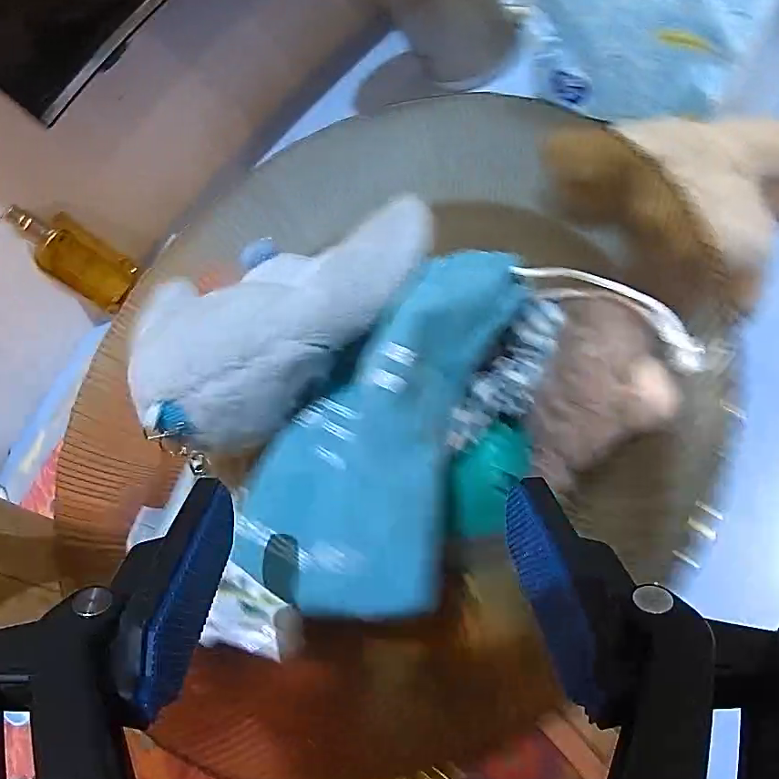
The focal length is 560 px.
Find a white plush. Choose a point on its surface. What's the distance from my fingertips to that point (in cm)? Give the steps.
Where the fingertips would meet: at (370, 499), depth ≈ 12.9 cm
White plush: at (240, 354), depth ≈ 18.5 cm
Ahead = object depth − fingertip depth = 18.5 − 12.9 = 5.6 cm
Right of the fingertips ≈ -4.3 cm
Down from the fingertips ≈ -3.3 cm
Straight-line distance = √(ahead² + right² + down²) = √(5.6² + (-4.3)² + (-3.3)²) = 7.8 cm
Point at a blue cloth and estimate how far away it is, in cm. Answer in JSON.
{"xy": [351, 478], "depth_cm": 16.5}
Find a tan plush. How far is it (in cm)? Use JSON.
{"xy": [751, 178], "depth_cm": 16.5}
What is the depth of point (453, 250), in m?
0.27
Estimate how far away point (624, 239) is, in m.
0.20
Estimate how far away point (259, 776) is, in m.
0.12
